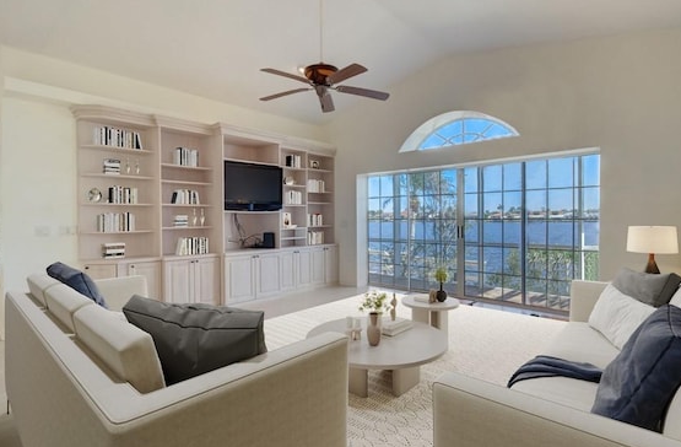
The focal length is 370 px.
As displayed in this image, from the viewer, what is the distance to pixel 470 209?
5.76m

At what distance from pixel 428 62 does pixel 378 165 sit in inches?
70.8

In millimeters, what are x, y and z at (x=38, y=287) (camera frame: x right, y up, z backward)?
(-1806, -387, -2254)

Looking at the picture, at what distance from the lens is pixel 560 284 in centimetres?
499

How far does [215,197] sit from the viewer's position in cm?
540

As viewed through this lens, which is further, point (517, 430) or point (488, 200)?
point (488, 200)

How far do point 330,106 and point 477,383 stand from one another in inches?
124

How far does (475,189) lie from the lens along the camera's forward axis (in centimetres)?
570

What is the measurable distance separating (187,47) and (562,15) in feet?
14.0

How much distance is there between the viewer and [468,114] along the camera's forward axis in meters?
5.60

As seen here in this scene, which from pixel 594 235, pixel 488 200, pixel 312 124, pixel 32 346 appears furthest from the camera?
pixel 312 124

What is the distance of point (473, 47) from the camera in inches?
203

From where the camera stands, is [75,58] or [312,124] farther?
[312,124]

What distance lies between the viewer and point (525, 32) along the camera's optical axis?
4.50 m

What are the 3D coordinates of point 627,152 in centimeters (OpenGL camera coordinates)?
(329, 81, -422)

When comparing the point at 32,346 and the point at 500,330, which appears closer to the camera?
the point at 32,346

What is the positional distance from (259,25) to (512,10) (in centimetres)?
286

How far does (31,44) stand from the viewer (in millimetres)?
4006

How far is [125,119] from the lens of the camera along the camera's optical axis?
179 inches

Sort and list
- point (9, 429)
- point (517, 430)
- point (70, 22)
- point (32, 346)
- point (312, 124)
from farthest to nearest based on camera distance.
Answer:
point (312, 124) → point (70, 22) → point (9, 429) → point (32, 346) → point (517, 430)

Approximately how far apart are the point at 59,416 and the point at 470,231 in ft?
17.7

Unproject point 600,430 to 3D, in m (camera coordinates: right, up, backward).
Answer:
(0.68, -0.54, -0.95)

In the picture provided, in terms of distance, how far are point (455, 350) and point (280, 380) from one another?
2626 mm
